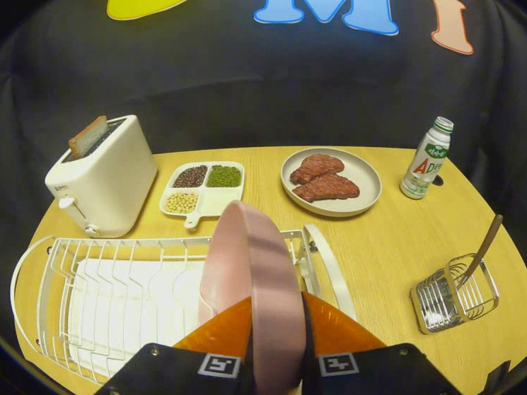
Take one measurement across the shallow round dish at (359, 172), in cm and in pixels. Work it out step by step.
Actual span ≈ 20.5 cm
Edge pixels: (281, 182), (380, 182)
Span in pixels = 380 - 281 = 99 px
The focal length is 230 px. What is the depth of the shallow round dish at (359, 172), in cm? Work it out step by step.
Distance = focal length * actual span / span in pixels = 230 * 20.5 / 99 = 47.6 cm
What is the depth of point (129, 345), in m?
0.197
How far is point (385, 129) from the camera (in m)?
0.605
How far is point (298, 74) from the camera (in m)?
0.480
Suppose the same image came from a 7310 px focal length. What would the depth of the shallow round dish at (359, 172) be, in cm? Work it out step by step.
Distance = focal length * actual span / span in pixels = 7310 * 20.5 / 99 = 1513.7 cm
